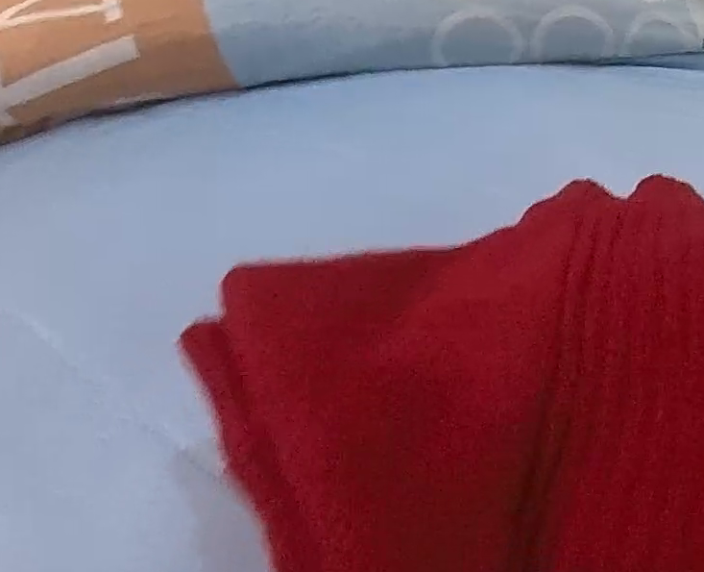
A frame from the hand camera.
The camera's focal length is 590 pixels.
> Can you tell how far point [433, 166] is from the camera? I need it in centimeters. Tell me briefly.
Point [433, 166] is at a depth of 38.5 centimeters.
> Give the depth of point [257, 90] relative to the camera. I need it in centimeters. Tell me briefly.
The range from the camera to point [257, 90] is 54.1 centimeters.
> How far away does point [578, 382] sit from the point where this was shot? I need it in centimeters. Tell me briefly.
The camera is separated from point [578, 382] by 14.0 centimeters.
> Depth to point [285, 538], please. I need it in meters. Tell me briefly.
From the lens, point [285, 538] is about 0.129 meters away.
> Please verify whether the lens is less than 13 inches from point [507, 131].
no
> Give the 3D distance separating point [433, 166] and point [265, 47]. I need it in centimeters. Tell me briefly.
Measured point to point, point [433, 166] and point [265, 47] are 23.5 centimeters apart.
